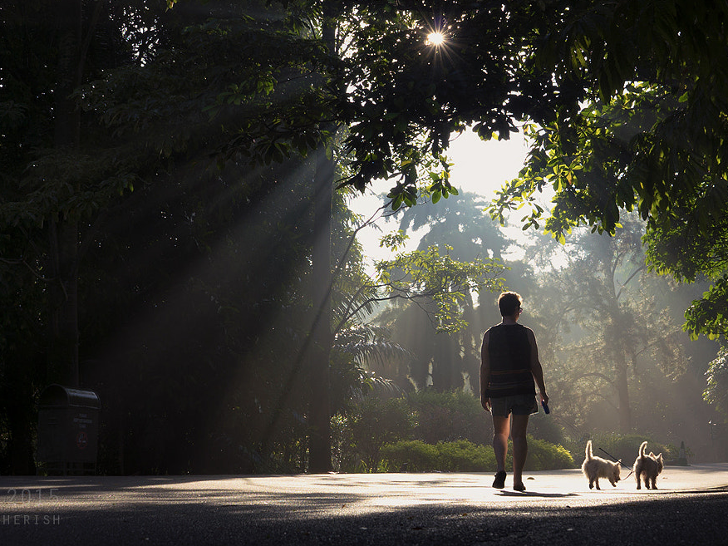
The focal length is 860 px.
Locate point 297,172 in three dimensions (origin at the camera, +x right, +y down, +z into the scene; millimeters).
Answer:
(-1618, -2481, 21345)

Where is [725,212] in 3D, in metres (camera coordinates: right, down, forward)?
(5.82, -0.98, 13.57)

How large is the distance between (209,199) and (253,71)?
5.62 metres

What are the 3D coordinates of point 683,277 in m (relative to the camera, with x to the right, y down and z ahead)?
(7.26, 0.09, 19.22)

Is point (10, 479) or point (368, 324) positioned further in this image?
point (368, 324)

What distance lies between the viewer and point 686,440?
5276 cm

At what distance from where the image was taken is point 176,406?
748 inches

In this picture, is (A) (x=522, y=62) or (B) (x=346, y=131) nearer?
(A) (x=522, y=62)

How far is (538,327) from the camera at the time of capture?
5131cm

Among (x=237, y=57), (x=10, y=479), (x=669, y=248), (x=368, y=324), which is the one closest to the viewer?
(x=10, y=479)

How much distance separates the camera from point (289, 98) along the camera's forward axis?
15.1 metres

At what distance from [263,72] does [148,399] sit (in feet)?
26.8

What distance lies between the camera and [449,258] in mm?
23412

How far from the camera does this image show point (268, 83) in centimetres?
1404

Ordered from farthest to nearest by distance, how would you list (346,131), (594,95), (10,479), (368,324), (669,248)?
1. (368,324)
2. (346,131)
3. (669,248)
4. (10,479)
5. (594,95)

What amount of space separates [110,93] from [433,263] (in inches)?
401

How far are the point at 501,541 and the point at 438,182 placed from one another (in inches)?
322

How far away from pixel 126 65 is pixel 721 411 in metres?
35.8

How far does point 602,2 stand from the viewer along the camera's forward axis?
5581 mm

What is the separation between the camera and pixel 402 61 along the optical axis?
9944 millimetres

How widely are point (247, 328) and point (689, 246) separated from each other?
9.83m

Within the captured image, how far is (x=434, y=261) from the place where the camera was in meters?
23.3

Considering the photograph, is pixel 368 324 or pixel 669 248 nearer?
pixel 669 248
